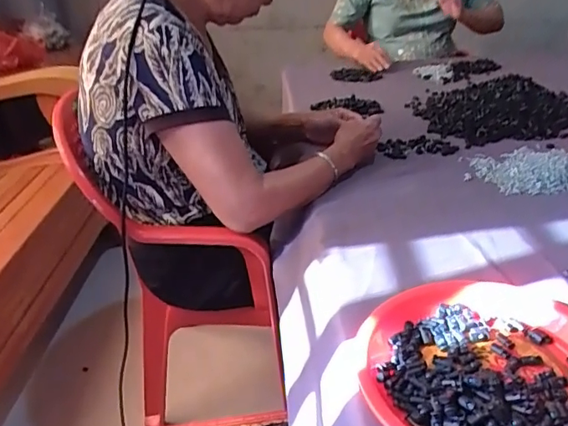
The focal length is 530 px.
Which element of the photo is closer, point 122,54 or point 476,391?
point 476,391

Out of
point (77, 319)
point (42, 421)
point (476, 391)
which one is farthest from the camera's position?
point (77, 319)

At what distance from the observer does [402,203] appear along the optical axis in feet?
2.789

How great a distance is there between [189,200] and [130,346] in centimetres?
38.5

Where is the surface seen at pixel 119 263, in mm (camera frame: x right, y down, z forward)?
(-527, 162, 1737)

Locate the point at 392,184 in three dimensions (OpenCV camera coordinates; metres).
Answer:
(0.189, -0.049, 0.908)

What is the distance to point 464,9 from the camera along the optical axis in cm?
178.4

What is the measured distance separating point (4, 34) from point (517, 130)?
6.907ft

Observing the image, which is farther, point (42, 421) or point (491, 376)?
point (42, 421)

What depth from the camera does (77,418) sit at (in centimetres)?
123.2

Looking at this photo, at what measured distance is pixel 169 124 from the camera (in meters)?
0.780

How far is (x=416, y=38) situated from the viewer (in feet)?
5.685

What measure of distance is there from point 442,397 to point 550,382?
114mm

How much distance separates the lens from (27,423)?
1.217m

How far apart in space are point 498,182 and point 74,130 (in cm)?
73.3

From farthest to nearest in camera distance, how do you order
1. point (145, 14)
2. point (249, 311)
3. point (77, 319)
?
point (77, 319)
point (249, 311)
point (145, 14)

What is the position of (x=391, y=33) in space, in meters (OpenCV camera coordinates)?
(0.356, -0.590, 1.737)

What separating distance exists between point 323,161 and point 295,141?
241 millimetres

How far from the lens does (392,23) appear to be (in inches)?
66.72

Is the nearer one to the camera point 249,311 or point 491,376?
point 491,376

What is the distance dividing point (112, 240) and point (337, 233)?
3.639 feet

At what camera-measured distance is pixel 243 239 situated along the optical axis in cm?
85.5

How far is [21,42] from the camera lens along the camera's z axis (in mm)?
2334
